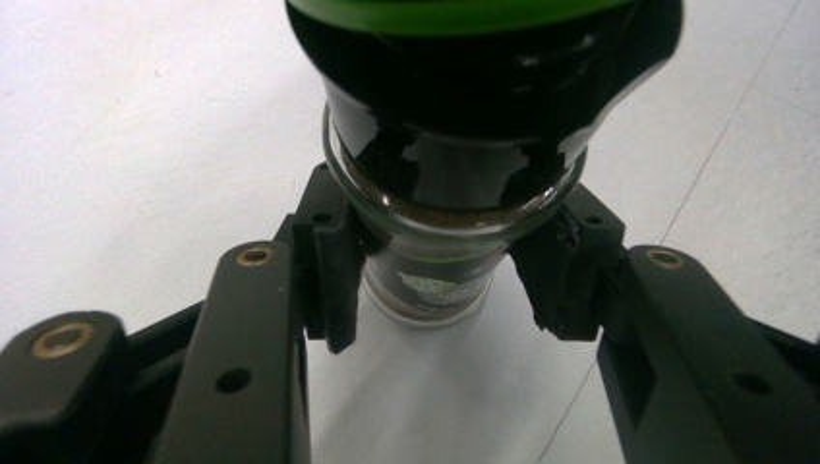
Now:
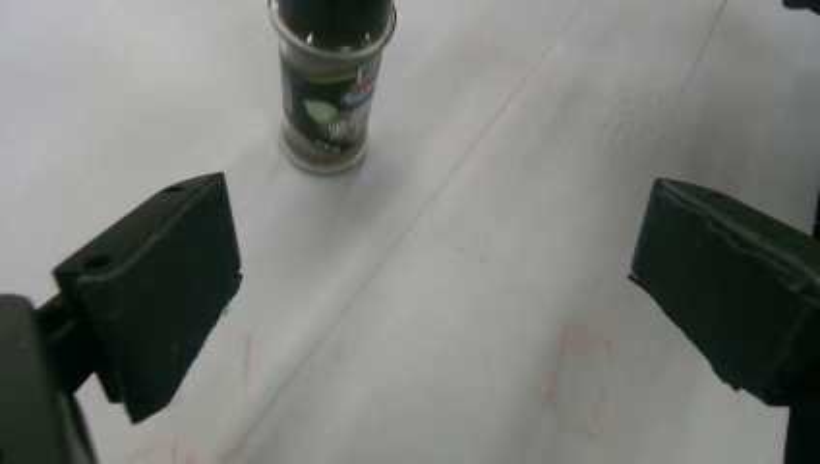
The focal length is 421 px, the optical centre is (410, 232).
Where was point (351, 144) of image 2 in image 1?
[473, 296]
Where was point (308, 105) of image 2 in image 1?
[406, 278]
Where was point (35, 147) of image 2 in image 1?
[50, 304]
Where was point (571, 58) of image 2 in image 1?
[800, 79]
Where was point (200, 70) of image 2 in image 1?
[254, 164]
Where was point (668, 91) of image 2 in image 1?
out of view
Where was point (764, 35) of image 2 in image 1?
out of view
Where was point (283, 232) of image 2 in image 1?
[371, 428]
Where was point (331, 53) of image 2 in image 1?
[461, 230]
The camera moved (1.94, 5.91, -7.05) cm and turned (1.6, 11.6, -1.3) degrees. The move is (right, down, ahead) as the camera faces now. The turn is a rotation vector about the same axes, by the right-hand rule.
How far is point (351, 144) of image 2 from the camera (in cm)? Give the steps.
Match in image 1: (473, 296)
Lens distortion: small
Corrected for the turn = (473, 296) rotated by (-1.6, -11.6, 1.3) degrees = (386, 308)
Parallax in y = 308 - 144 = 164 px
Pixels from centre = 308 - 232 = 76 px
Depth = (focal length * move down - pixels from centre * move ahead) / parallax = (421 * 5.91 - 76 * (-7.05)) / 164 = (2488.11 - (-535.8)) / 164 = 3023.91 / 164 = 18.4 cm
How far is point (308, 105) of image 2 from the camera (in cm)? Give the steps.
Match in image 1: (406, 278)
Lens distortion: small
Corrected for the turn = (406, 278) rotated by (-1.6, -11.6, 1.3) degrees = (318, 290)
Parallax in y = 290 - 105 = 185 px
Pixels from centre = 290 - 232 = 58 px
Depth = (focal length * move down - pixels from centre * move ahead) / parallax = (421 * 5.91 - 58 * (-7.05)) / 185 = (2488.11 - (-408.9)) / 185 = 2897.01 / 185 = 15.7 cm
